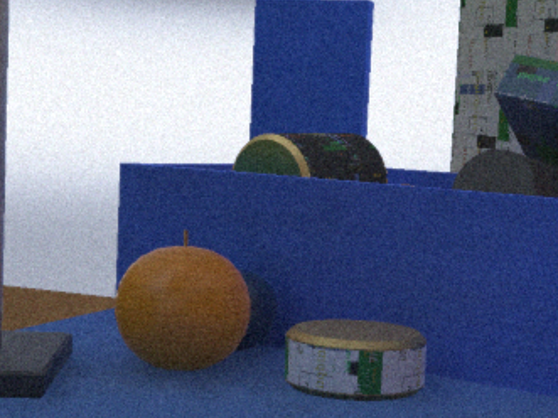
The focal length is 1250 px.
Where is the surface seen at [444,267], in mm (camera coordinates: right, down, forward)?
(106, 37, 791)

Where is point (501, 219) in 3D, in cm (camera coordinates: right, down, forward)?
(13.8, 0.7, 76.6)

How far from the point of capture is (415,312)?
805mm

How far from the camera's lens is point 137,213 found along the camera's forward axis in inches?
37.40

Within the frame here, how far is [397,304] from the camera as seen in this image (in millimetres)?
813

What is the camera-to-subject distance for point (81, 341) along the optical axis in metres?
0.867

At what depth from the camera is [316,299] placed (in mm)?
852

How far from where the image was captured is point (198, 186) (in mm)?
913

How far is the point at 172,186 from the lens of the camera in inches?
36.53

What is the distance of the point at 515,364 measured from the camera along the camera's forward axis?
0.762 meters

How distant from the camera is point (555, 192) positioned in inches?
33.06
